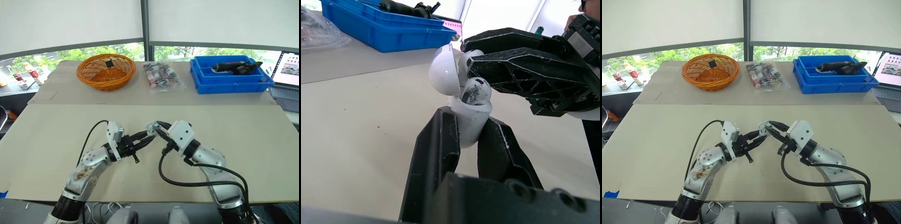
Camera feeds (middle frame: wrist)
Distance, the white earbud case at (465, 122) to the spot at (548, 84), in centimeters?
approximately 5.1 centimeters
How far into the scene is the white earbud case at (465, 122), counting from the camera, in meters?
approximately 0.081 meters
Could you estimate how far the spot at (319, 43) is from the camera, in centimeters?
approximately 32.9 centimeters
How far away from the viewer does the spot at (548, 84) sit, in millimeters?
approximately 97 millimeters
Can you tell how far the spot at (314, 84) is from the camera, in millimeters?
approximately 247 millimeters
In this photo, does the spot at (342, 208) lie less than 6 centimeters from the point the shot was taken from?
no
